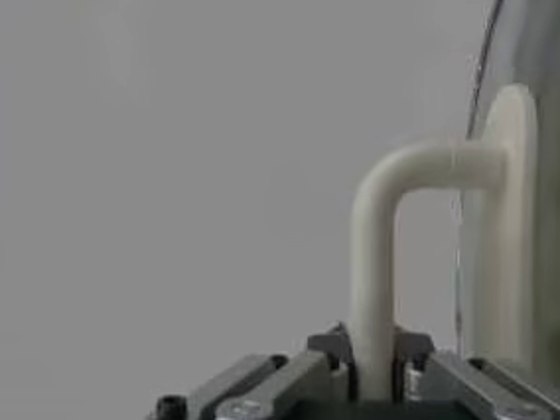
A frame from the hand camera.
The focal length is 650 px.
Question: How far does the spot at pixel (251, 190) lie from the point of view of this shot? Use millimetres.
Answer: about 533 millimetres

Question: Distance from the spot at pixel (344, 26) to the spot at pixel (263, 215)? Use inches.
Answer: about 6.9 inches

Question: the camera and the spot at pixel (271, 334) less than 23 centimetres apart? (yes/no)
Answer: no

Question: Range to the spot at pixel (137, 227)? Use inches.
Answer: about 21.4 inches

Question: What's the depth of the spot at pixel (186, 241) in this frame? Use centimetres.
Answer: about 53.9 centimetres

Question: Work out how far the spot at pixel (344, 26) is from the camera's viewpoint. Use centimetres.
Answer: about 54.6 centimetres

